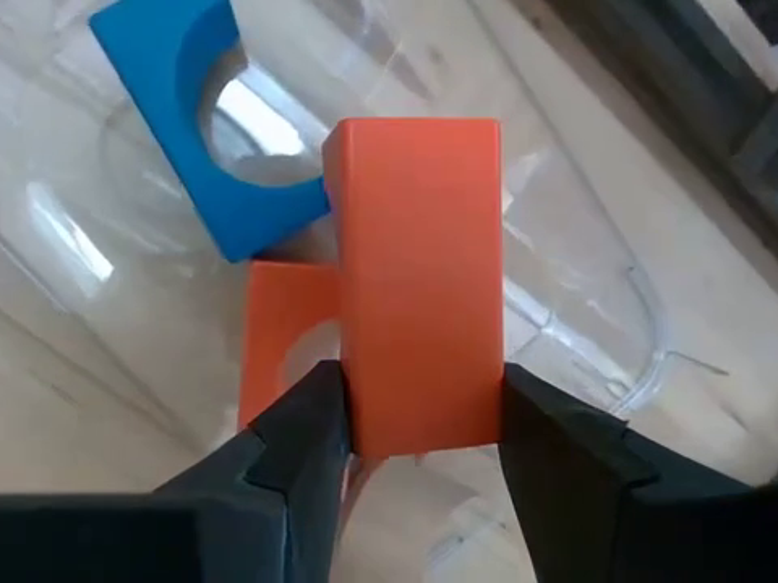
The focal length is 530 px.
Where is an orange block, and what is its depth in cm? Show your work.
Position in the image: (415, 284)
Endpoints: (410, 120), (420, 452)
Apparent span = √((420 - 410)² + (452 - 120)²) = 332 px
True span ≈ 5.9 cm
Distance from the camera = focal length × true span / apparent span = 530 × 5.9 / 332 = 9.4 cm
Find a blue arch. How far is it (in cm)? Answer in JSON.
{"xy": [177, 130], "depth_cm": 11.7}
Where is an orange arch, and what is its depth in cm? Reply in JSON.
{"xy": [286, 344], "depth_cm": 12.8}
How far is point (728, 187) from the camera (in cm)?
17.4
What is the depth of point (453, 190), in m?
0.093
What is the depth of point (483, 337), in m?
0.095
